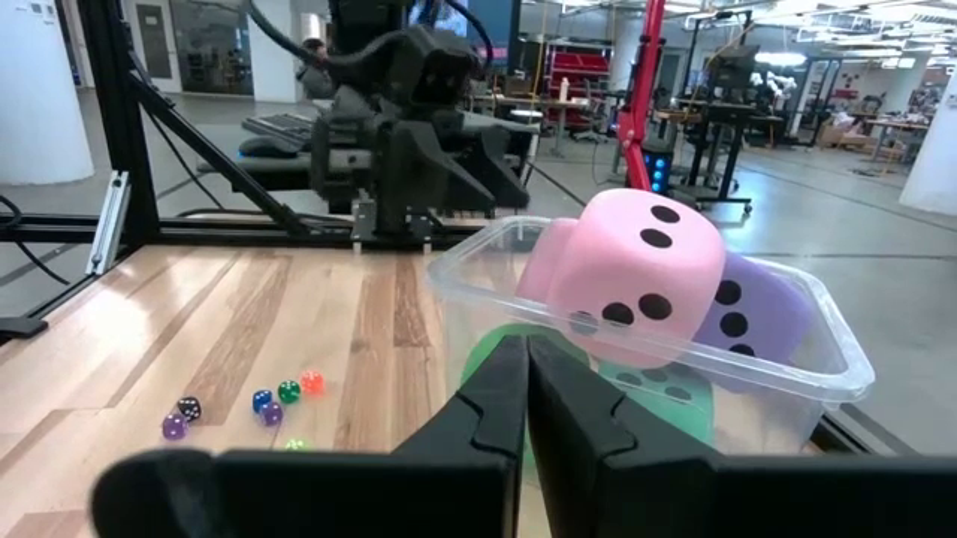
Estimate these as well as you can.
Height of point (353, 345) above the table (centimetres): 0.0
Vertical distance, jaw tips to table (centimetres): 22.2
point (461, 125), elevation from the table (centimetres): 23.7
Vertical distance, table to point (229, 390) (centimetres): 0.0
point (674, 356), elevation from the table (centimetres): 14.8
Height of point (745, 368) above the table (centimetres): 15.3
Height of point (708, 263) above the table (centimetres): 19.5
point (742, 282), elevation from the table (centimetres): 16.5
